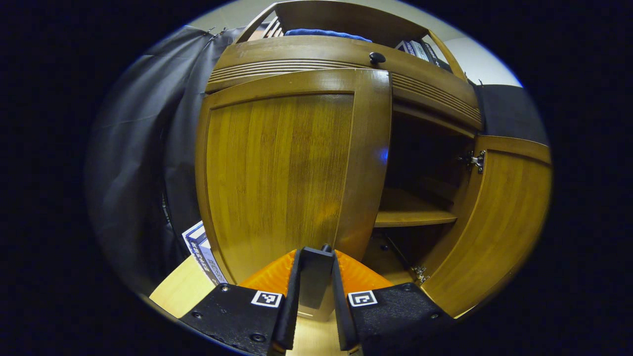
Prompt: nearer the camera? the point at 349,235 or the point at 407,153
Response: the point at 349,235

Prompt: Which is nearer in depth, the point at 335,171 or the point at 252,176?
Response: the point at 335,171

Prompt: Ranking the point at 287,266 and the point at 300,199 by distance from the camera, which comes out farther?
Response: the point at 300,199

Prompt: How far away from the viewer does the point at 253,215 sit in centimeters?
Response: approx. 18.6 centimeters

